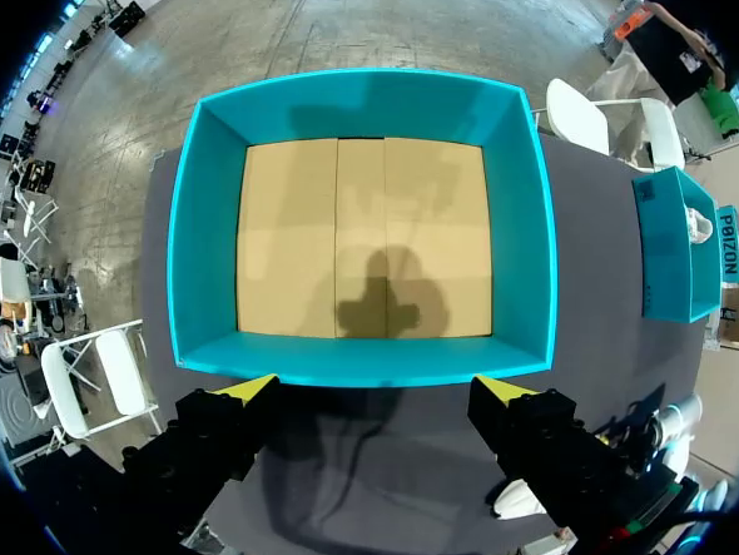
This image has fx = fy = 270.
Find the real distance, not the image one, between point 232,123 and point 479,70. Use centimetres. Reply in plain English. Going straight from point 232,123 to point 479,70 covers 161.4 centimetres.
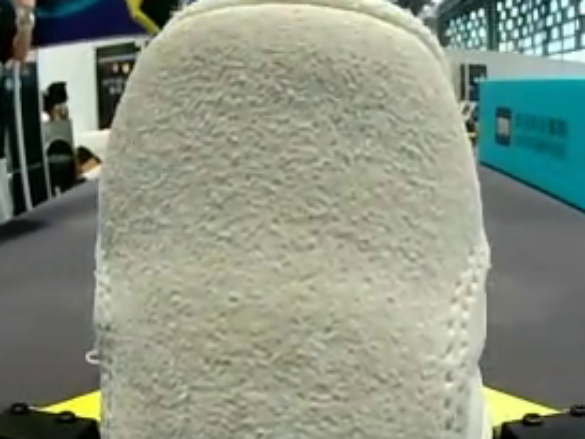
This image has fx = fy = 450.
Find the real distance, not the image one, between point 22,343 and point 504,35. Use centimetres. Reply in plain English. Going straight from point 22,343 to point 504,35 covers 766.3 centimetres.
